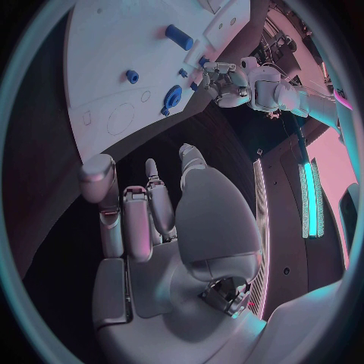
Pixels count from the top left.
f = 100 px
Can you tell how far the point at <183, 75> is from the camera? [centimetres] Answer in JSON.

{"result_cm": 18.6}

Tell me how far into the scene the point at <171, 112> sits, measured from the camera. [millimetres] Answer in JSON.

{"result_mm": 330}

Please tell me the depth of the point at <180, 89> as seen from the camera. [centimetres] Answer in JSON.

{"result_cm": 23.0}

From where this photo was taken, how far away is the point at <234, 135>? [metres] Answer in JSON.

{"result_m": 2.067}

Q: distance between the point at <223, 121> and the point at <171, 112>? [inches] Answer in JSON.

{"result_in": 79.4}

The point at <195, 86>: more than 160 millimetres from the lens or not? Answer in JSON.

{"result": true}

